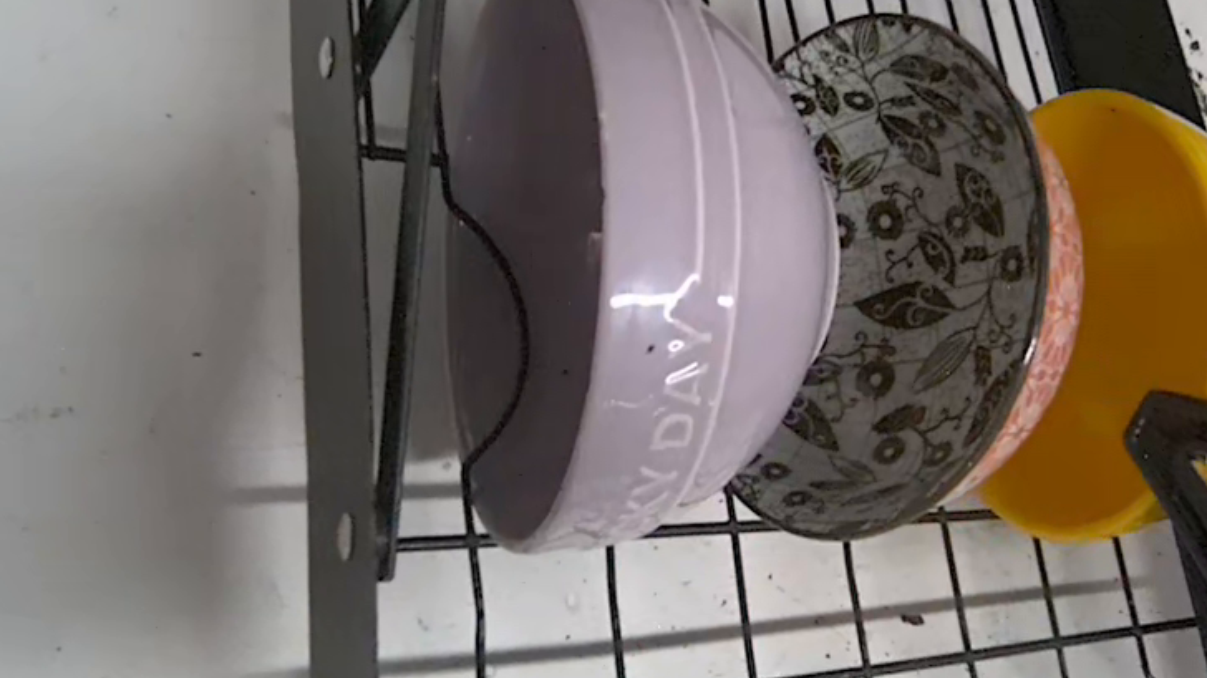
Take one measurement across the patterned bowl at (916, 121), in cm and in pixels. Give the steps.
Real size: about 10.9 cm
Opposite edges: (874, 533), (929, 22)
Apparent size = sqrt((929 - 874)^2 + (533 - 22)^2) = 514 px
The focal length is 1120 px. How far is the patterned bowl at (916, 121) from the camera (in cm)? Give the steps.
Depth = focal length * real size / apparent size = 1120 * 10.9 / 514 = 23.8 cm
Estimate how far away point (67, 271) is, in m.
0.250
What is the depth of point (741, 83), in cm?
20.2
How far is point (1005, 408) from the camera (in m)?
0.230
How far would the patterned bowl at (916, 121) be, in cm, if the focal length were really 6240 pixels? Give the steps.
Depth = focal length * real size / apparent size = 6240 * 10.9 / 514 = 132.3 cm
